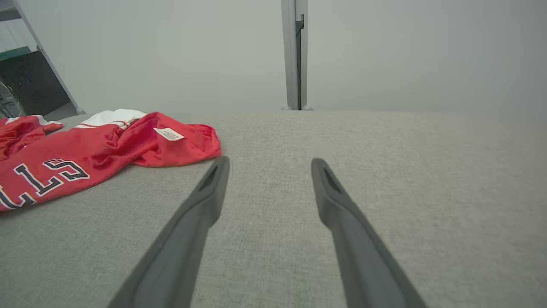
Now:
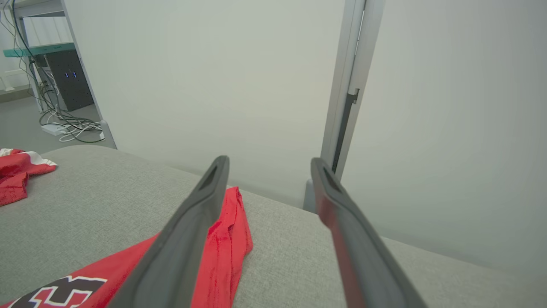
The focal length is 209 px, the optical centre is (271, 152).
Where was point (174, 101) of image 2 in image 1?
[146, 68]
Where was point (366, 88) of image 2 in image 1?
[309, 12]
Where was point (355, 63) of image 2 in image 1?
out of view
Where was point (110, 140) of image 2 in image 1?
hidden
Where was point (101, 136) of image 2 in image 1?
hidden
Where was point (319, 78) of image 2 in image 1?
[270, 13]
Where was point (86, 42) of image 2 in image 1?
[44, 31]
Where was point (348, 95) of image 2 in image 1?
[296, 22]
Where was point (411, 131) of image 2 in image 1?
[349, 43]
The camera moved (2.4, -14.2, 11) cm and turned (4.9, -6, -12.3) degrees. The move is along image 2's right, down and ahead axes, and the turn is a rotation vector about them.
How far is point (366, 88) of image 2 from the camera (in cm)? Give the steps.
Same point in image 1: (309, 12)
Lens distortion: small
With the camera's turn undone = (309, 12) rotated by (-4.9, 6, 12.3) degrees = (356, 46)
Parallax in y = 46 - 88 = -42 px
Pixels from centre = 46 - 152 = -106 px
Depth = (focal length · move down - pixels from centre · move ahead) / parallax = (209 · (-14.2) - (-106) · 11) / (-42) = (-2967.8 - (-1166)) / (-42) = -1801.8 / (-42) = 42.9 cm
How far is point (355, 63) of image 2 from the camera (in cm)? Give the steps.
Same point in image 1: out of view, so can't triangulate
Depth by eye ≈ 42.1 cm
